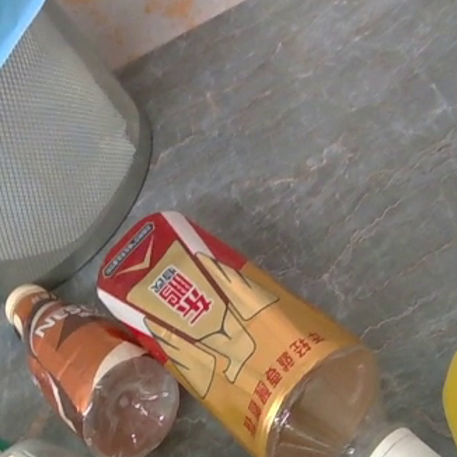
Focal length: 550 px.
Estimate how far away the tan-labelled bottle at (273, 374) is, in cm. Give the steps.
Actual size ≈ 6.0 cm
Endpoints: (225, 426), (327, 317)
Apparent size = sqrt((327 - 225)^2 + (426 - 317)^2) = 149 px
Distance = focal length * actual size / apparent size = 550 * 6.0 / 149 = 22.1 cm
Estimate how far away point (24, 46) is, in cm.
33.8
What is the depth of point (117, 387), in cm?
25.8
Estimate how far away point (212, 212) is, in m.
0.370
